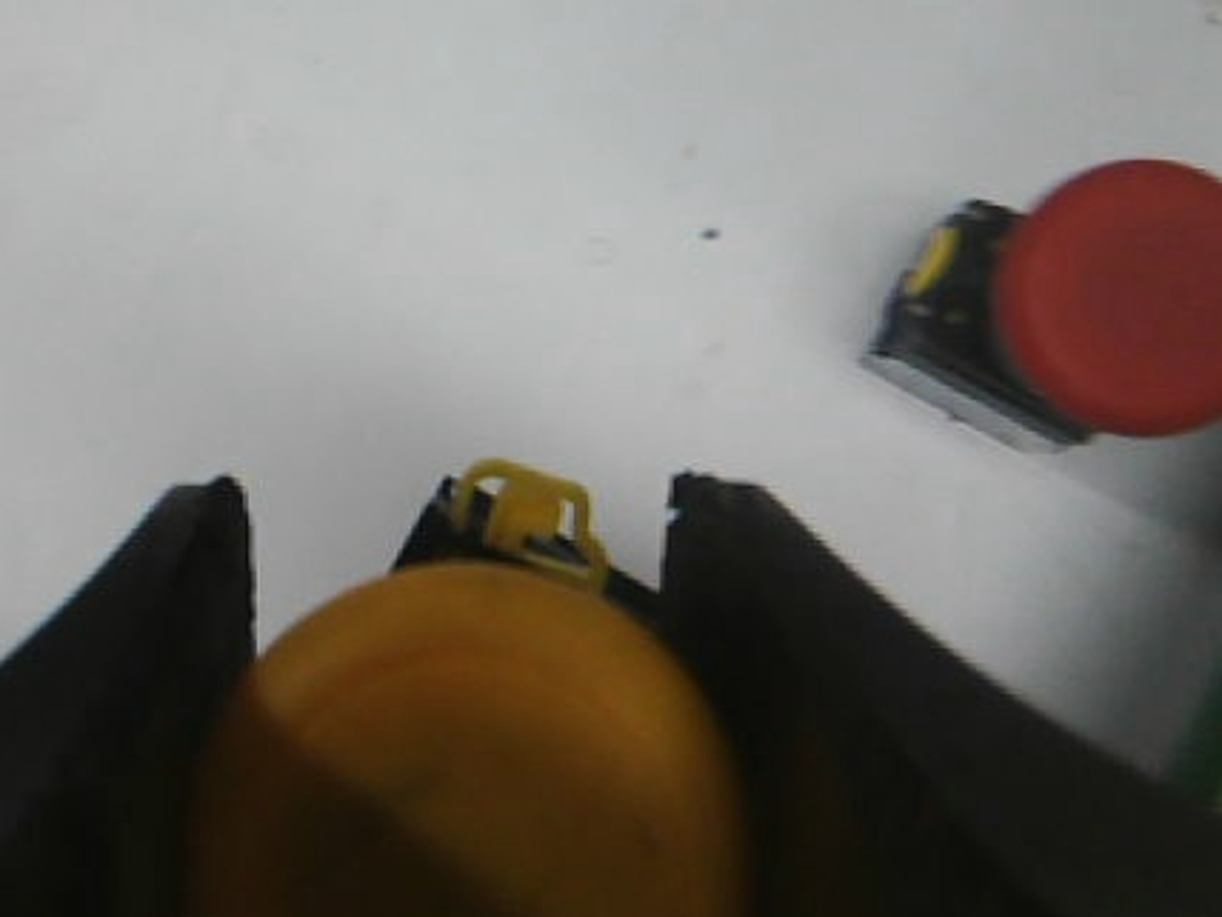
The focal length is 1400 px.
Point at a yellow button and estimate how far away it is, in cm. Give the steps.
Location: (466, 792)
Opposite edges: (224, 732), (720, 732)
Span in the image = 720 − 224 = 496 px
Physical span ≈ 3.3 cm
Depth = focal length × physical span / span in the image = 1400 × 3.3 / 496 = 9.3 cm
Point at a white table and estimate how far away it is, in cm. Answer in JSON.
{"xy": [478, 64], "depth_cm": 27.5}
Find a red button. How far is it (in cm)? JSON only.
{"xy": [1112, 301], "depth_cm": 19.0}
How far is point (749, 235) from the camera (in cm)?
26.8
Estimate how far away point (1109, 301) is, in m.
0.19
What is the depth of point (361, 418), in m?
0.27
